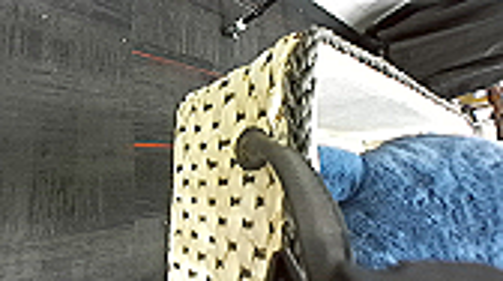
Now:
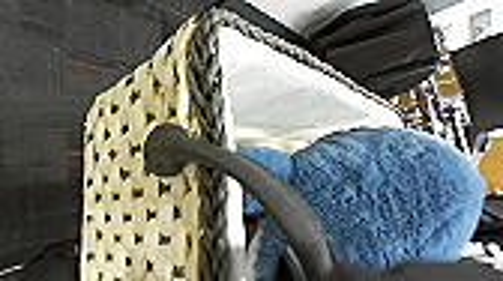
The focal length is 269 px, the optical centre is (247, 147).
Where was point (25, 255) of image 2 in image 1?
out of view
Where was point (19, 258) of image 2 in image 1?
out of view
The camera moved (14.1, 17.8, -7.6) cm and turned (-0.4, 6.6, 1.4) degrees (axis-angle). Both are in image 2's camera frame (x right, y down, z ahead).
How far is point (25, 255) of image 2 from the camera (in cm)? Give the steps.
In image 1: out of view, so can't triangulate
Depth ≈ 73.0 cm
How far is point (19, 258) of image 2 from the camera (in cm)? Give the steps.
In image 1: out of view, so can't triangulate
Depth ≈ 71.9 cm
